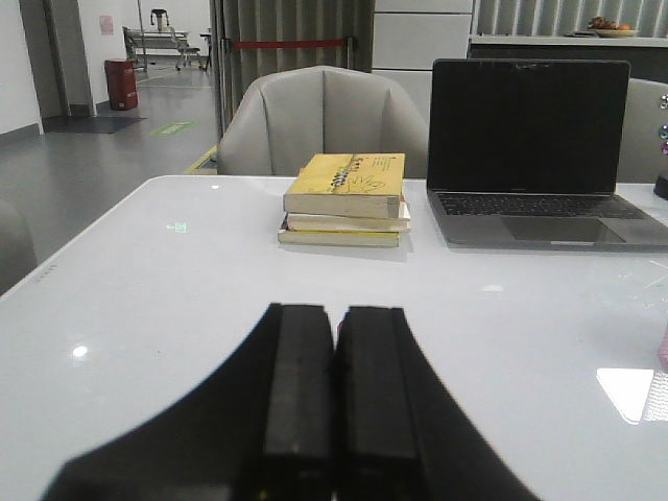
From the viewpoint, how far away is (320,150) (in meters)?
1.211

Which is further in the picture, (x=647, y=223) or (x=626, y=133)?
(x=626, y=133)

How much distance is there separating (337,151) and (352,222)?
593mm

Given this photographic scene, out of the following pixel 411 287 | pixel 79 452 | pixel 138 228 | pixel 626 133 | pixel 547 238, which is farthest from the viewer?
pixel 626 133

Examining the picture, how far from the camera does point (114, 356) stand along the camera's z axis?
430mm

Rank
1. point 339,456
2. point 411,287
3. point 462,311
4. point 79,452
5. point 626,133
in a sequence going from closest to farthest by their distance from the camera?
1. point 339,456
2. point 79,452
3. point 462,311
4. point 411,287
5. point 626,133

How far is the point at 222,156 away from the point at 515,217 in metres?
0.617

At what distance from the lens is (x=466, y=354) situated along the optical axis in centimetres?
43.9

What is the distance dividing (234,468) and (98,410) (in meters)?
0.359

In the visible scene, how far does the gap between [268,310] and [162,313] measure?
1.369 ft

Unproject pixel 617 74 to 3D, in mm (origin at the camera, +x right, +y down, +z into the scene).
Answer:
(432, -234, 790)

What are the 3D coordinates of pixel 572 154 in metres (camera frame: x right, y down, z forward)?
(0.377, -0.115, 0.818)

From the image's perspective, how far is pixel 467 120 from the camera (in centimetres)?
81.1

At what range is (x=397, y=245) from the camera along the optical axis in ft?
2.103

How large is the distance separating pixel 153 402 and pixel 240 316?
12.6 cm

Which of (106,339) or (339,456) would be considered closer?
(339,456)

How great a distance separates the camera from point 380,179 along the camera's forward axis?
2.239ft

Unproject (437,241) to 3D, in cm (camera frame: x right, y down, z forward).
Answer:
(13.3, 1.8, 66.1)

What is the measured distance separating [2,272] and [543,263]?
2.300 feet

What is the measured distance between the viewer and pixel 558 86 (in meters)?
0.796

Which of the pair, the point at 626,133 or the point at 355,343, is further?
the point at 626,133

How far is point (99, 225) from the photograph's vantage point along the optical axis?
2.305ft

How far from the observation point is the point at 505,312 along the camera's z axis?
1.647 feet
